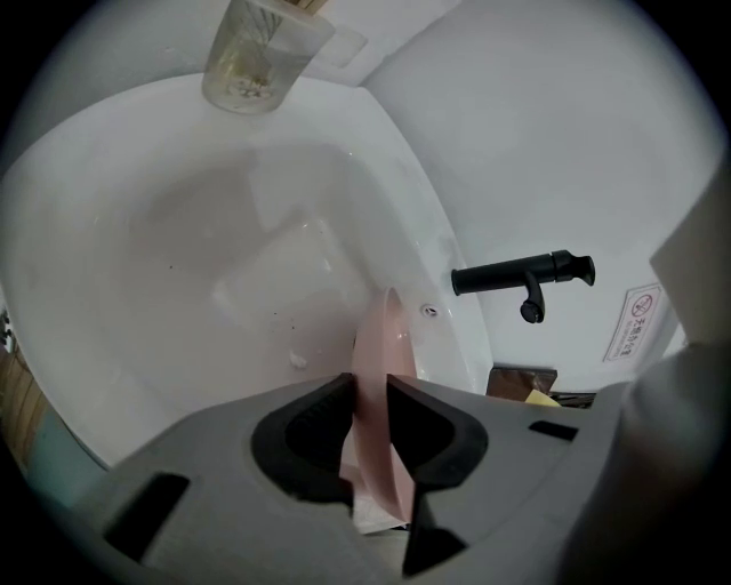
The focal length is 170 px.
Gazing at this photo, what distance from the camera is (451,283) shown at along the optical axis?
27.0 centimetres

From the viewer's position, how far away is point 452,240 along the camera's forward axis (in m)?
0.28

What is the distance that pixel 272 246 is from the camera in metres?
0.19

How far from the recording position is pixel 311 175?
167 millimetres

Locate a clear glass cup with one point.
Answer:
(257, 51)

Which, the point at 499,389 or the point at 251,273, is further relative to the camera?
the point at 499,389

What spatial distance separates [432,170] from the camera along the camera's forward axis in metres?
0.26

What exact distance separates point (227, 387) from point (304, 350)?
0.334ft

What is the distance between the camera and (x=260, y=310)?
0.18 meters

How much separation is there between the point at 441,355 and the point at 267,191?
0.39 meters

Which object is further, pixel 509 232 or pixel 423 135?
pixel 509 232

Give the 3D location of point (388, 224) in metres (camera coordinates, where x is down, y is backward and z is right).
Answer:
(-0.086, -0.212, 0.029)

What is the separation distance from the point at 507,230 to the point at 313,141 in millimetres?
333

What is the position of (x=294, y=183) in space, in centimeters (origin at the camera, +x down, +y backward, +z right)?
(-12.1, -16.6, -8.0)

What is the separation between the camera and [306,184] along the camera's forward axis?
0.18 m

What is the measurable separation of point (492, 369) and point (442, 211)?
497 millimetres

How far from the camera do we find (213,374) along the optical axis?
0.14 metres

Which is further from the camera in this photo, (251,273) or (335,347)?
(335,347)

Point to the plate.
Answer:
[377,367]
